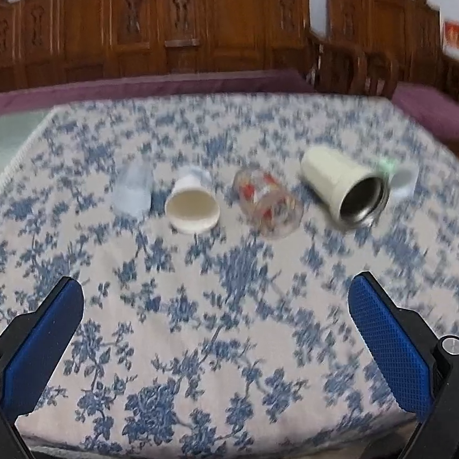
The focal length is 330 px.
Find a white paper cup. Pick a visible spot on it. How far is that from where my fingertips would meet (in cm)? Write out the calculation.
Where the fingertips would meet: at (216, 270), depth ≈ 13.1 cm
White paper cup: at (191, 208), depth ≈ 43.1 cm
Forward = object depth - fingertip depth = 43.1 - 13.1 = 30.0 cm
Right of the fingertips ≈ -3.3 cm
Down from the fingertips ≈ -0.3 cm
Total distance = √(forward² + right² + down²) = √(30.0² + (-3.3)² + (-0.3)²) = 30.2 cm
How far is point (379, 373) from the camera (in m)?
0.266
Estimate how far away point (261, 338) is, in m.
0.312
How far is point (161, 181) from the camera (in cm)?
54.5
